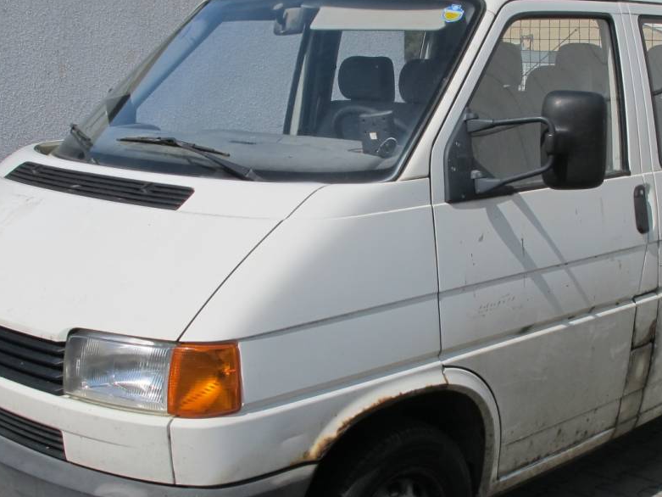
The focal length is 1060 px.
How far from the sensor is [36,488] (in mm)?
3170

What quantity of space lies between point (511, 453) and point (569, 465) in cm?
145

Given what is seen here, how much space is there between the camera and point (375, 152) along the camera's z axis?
355 centimetres

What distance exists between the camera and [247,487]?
302 centimetres

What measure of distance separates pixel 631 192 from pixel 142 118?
6.48 feet

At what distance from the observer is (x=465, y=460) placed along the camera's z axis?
12.5ft

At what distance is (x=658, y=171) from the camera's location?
4.42m

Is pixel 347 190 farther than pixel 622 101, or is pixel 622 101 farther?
pixel 622 101

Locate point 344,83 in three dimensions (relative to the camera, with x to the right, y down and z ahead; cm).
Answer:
(5, -62, 400)

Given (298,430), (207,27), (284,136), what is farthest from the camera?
(207,27)

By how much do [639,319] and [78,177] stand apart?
2.33 meters

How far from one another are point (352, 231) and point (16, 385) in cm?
112

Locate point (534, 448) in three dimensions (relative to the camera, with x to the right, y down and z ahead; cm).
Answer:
(79, 77, 405)

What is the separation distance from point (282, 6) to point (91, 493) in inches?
85.7

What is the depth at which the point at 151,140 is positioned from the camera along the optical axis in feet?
12.9

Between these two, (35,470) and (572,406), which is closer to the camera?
(35,470)

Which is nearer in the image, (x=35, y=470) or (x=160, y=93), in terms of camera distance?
(x=35, y=470)

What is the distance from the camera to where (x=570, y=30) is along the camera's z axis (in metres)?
4.21

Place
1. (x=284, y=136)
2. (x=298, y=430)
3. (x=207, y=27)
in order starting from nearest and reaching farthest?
(x=298, y=430) < (x=284, y=136) < (x=207, y=27)

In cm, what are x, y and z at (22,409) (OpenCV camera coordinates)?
(-93, 49, 324)

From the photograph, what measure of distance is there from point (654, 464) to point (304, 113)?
107 inches

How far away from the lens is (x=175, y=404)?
2.96 metres

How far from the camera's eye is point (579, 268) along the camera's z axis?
4.03 metres
